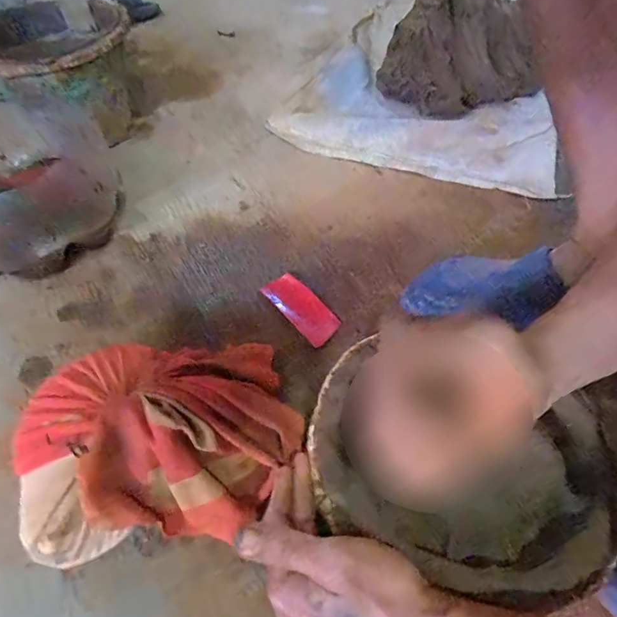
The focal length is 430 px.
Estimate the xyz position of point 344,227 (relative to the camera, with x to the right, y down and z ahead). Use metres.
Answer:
(0.049, -0.108, 0.580)

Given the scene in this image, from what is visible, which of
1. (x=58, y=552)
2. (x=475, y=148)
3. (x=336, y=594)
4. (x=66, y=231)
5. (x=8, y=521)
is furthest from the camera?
(x=475, y=148)

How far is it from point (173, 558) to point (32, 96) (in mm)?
626

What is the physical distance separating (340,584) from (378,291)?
0.325 m

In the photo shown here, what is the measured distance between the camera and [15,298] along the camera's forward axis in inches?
20.42

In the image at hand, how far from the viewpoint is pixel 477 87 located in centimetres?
74.0

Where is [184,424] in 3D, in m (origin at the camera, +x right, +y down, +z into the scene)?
(-0.093, 0.087, 0.323)

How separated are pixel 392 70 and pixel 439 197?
30.9 cm

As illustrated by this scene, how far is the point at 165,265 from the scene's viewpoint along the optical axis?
0.548m

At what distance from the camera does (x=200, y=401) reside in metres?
0.343

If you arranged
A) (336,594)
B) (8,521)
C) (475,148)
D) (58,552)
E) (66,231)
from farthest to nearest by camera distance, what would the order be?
(475,148) > (66,231) > (8,521) > (58,552) > (336,594)

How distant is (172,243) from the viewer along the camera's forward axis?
567 millimetres

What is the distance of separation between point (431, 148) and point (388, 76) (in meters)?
0.181

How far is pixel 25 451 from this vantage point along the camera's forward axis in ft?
1.126

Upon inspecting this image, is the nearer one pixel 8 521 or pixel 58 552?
pixel 58 552

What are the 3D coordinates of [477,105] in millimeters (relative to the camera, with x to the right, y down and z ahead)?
(288, -348, 743)

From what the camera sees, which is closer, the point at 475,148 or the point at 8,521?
the point at 8,521

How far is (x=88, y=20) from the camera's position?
740mm

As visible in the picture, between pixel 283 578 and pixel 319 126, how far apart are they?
66.9cm

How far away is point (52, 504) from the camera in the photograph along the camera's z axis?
1.018ft

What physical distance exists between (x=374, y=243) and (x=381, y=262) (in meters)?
0.035

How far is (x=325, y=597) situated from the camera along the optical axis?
0.246m

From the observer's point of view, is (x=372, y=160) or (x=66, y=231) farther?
(x=372, y=160)
